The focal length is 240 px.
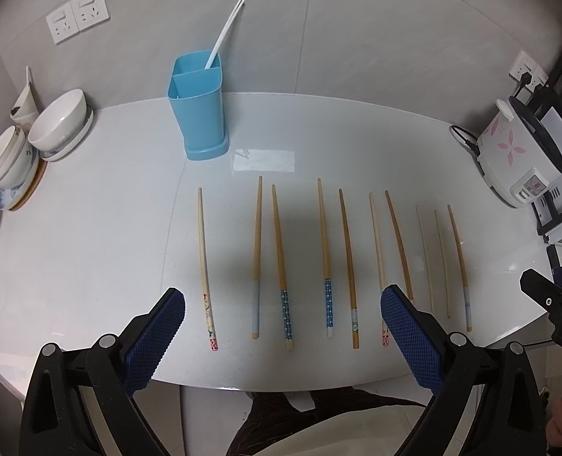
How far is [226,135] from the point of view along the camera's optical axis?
39.3cm

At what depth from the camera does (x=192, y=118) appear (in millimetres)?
306

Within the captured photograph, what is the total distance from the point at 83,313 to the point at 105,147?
1.098ft

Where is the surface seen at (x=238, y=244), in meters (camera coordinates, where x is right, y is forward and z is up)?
(-0.059, 0.335, -0.022)

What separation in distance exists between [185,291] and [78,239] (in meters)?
0.23

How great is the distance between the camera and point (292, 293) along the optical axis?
312 mm

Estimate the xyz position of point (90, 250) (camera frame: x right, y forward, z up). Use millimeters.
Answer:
(-312, 309, -39)

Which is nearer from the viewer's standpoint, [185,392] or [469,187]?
[469,187]

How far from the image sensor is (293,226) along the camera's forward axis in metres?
0.35

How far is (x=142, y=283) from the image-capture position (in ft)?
0.98

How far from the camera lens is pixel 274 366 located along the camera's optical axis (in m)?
0.27

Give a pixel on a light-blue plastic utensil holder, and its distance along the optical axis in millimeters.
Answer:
[201,107], 292 millimeters

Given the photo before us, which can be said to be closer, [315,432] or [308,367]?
[315,432]

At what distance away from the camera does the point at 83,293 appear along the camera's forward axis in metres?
0.28

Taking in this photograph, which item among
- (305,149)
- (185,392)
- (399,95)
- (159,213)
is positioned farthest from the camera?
(185,392)

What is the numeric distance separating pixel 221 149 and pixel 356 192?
237mm

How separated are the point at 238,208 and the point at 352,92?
36.9 centimetres

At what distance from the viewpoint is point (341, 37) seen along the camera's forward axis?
0.34m
